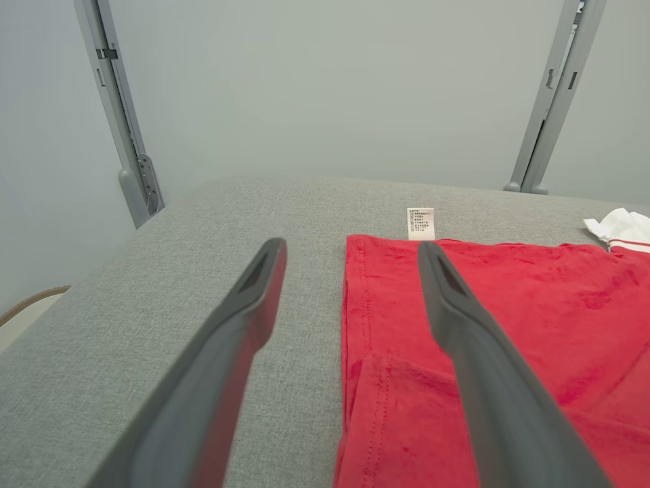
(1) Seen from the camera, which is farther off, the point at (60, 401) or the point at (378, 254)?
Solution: The point at (378, 254)
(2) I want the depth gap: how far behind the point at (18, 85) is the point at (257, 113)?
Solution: 0.276 meters
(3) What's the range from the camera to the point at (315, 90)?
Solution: 0.751 meters
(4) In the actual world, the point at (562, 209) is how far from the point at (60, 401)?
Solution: 0.524 meters
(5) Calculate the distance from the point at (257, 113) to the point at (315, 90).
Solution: 0.154 meters
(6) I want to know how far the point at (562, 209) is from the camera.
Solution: 0.399 meters
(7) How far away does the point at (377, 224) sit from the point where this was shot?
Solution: 0.364 meters
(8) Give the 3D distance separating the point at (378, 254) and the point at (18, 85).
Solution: 0.642 meters
